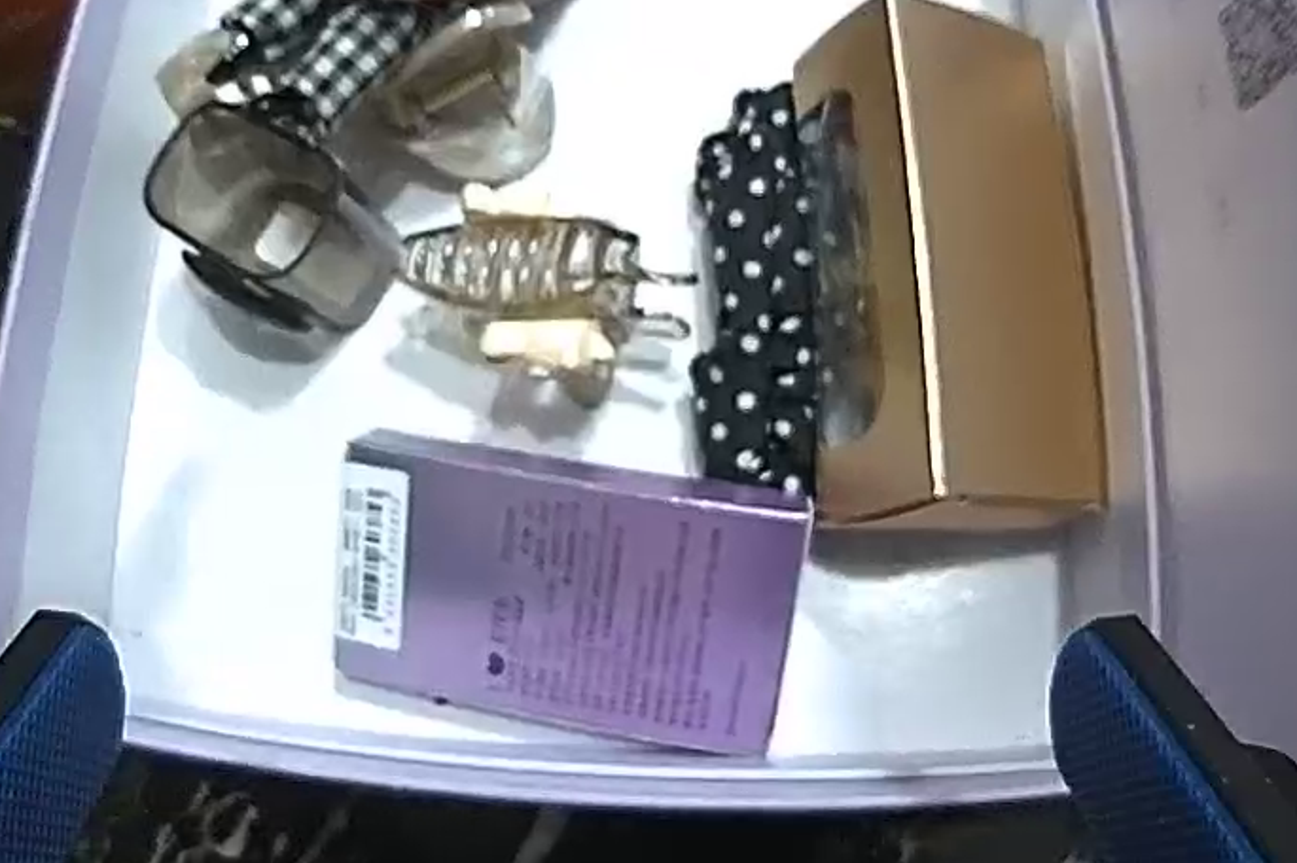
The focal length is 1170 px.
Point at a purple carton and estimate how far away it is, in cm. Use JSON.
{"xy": [576, 591], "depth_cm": 21.8}
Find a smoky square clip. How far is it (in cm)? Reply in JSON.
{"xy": [264, 203], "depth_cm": 24.2}
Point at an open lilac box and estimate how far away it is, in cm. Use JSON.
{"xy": [46, 392], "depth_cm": 23.6}
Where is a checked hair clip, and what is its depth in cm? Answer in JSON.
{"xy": [311, 33], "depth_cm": 23.8}
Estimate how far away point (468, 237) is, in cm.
24.1
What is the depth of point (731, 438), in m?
0.231
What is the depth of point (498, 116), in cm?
26.9
